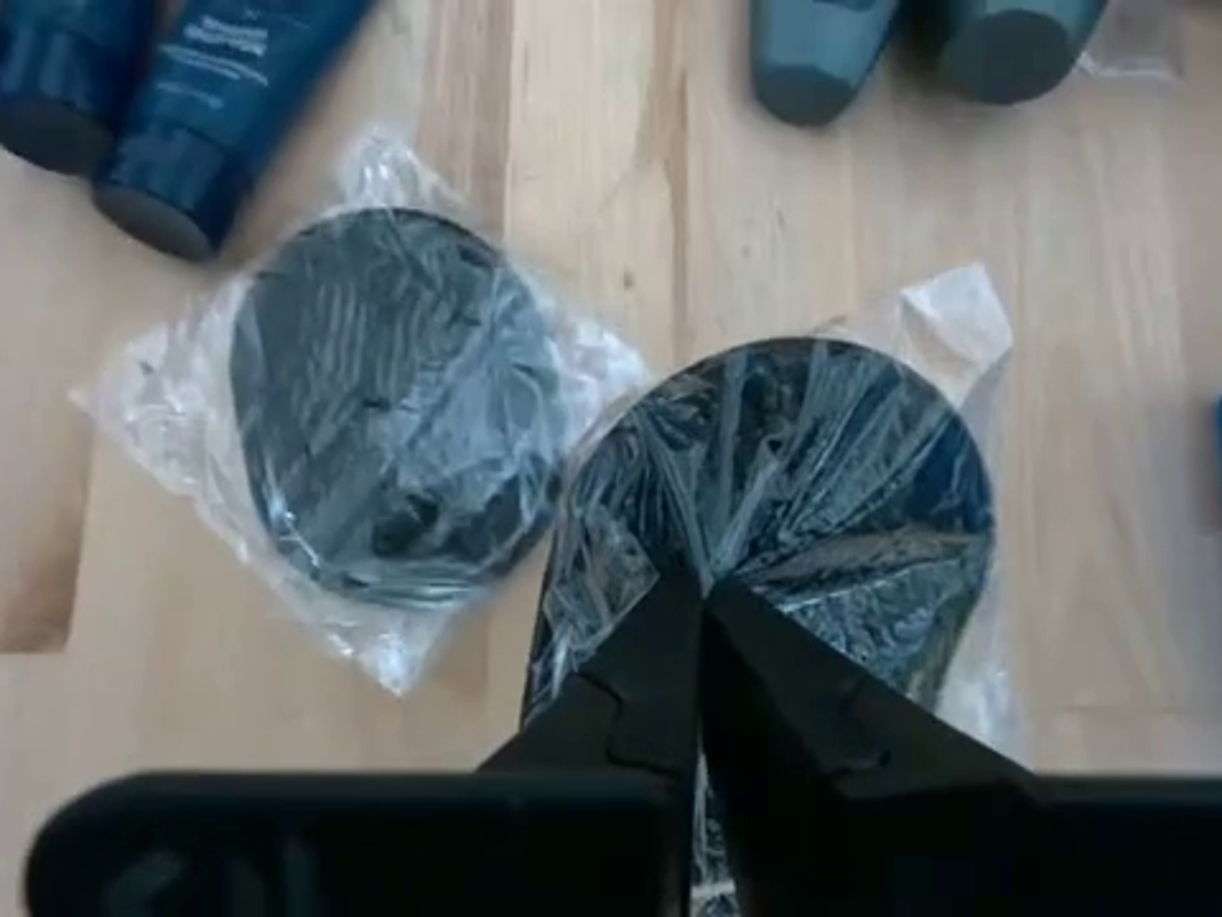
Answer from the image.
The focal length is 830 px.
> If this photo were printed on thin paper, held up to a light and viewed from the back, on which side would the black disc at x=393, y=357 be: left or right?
Right
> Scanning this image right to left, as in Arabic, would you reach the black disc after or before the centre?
After
